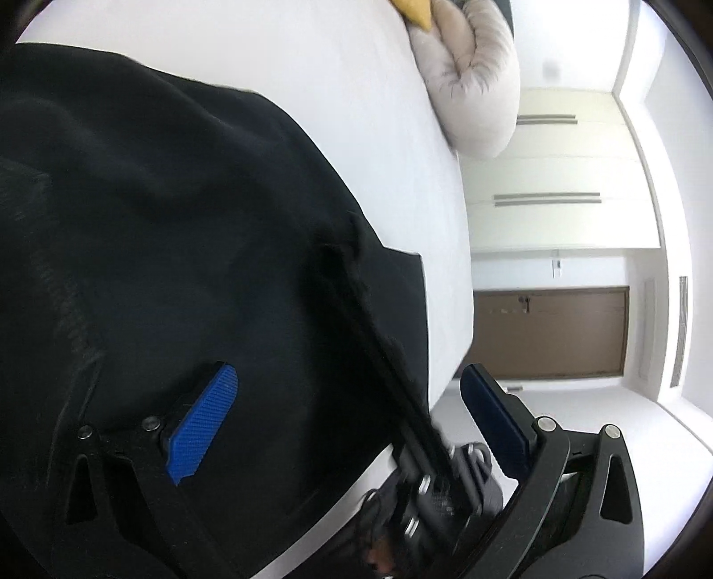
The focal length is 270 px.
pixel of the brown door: [548, 332]
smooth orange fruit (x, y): not in this picture
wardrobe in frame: yes
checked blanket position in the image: not in the image
